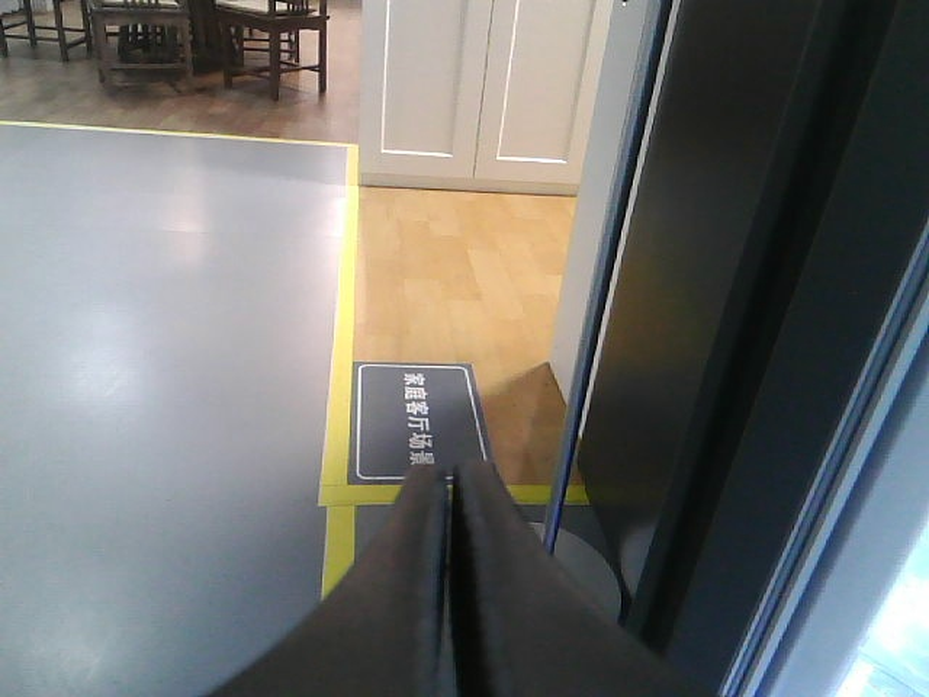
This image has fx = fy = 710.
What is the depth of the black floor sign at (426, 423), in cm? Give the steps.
Actual span ≈ 30.6 cm
Edge pixels: (352, 423), (484, 423)
Span in pixels = 484 - 352 = 132 px
Distance = focal length · actual span / span in pixels = 710 · 30.6 / 132 = 164.6 cm
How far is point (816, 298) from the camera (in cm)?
30.3
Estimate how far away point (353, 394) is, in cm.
173.7
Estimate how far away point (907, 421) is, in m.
0.311
